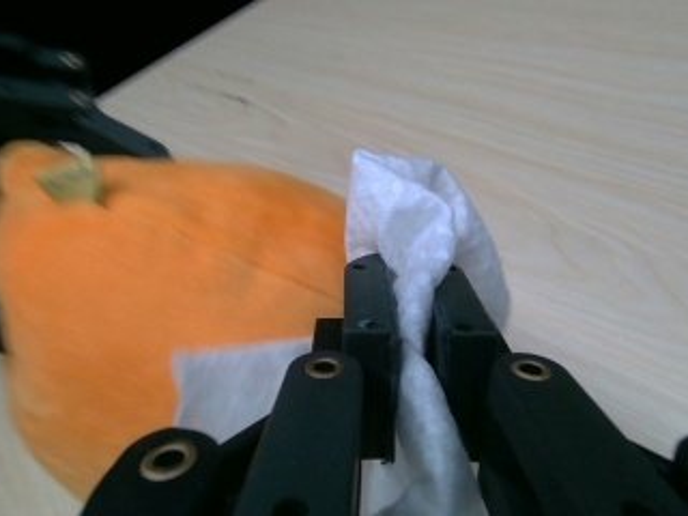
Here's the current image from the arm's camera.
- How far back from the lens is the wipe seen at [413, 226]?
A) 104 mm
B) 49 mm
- A
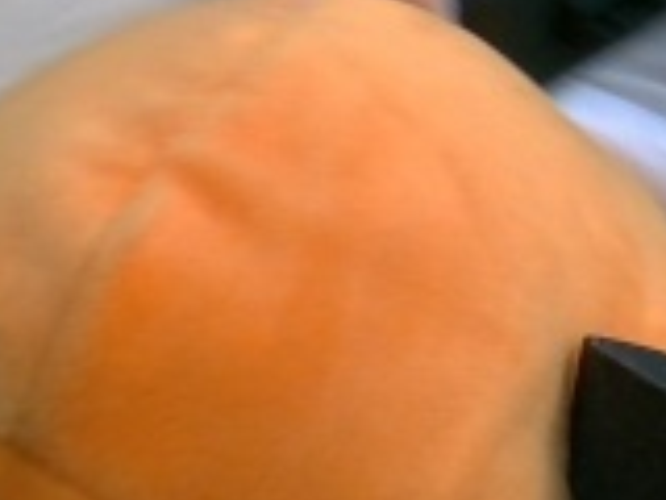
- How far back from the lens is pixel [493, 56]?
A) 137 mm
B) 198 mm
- A
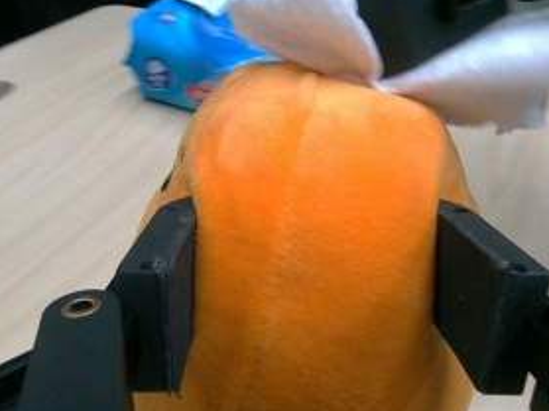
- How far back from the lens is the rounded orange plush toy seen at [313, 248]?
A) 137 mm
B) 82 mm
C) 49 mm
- B
